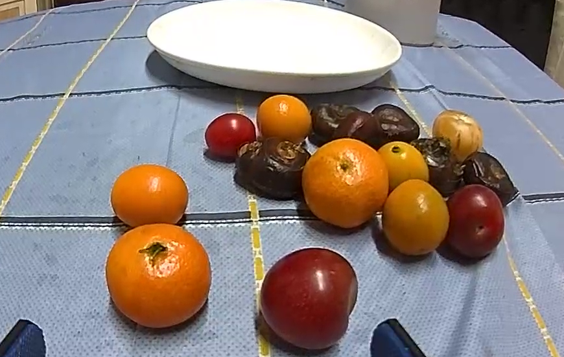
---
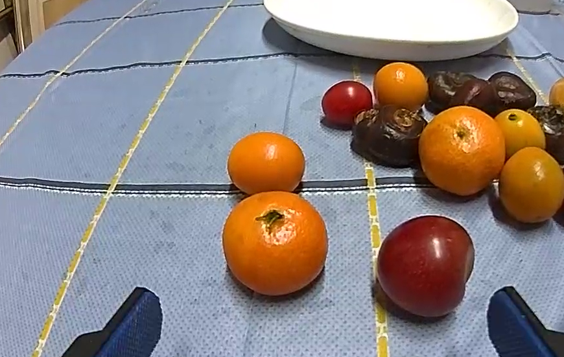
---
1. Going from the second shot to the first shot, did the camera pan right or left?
right
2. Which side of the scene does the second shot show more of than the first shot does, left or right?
left
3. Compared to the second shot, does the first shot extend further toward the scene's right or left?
right
